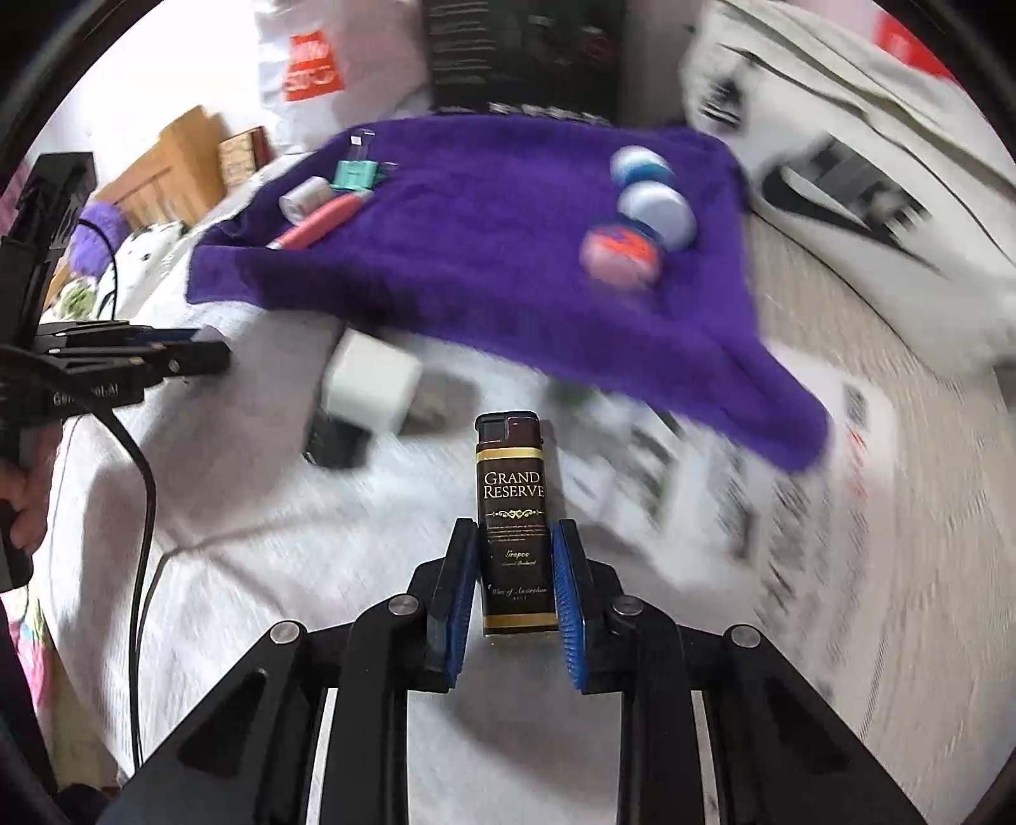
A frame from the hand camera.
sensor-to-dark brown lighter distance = 119 millimeters
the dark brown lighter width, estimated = 21 millimeters
